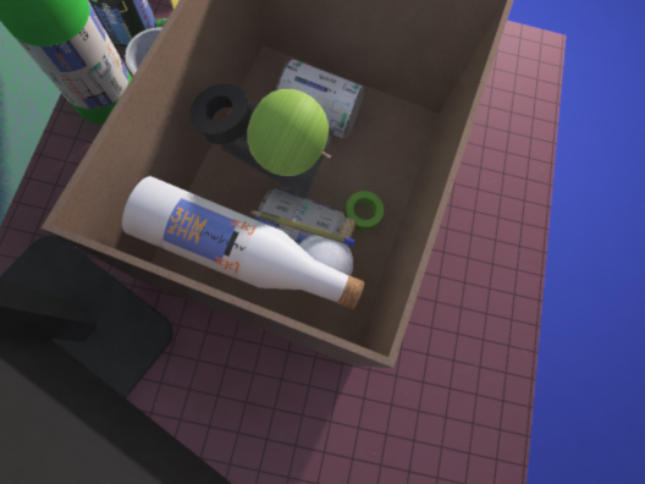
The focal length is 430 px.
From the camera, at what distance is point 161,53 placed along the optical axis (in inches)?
15.94

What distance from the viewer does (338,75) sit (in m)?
0.656

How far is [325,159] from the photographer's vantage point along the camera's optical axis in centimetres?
61.6

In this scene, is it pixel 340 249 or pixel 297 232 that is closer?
pixel 340 249

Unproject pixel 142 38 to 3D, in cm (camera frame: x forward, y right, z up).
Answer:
(53.5, -22.1, 25.0)

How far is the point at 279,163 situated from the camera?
1.339ft

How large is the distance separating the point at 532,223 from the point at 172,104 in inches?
19.85

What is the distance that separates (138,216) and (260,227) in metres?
0.110

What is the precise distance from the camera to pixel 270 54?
65.8cm

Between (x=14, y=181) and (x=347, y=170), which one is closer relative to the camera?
(x=347, y=170)

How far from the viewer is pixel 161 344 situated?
0.528 metres

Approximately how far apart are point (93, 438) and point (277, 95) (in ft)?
1.054

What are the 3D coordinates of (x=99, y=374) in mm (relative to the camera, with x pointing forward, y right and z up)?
(513, -267, -159)

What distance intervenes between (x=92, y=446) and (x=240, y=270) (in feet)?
0.576

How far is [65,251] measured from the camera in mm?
551

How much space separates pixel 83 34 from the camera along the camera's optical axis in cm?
47.8
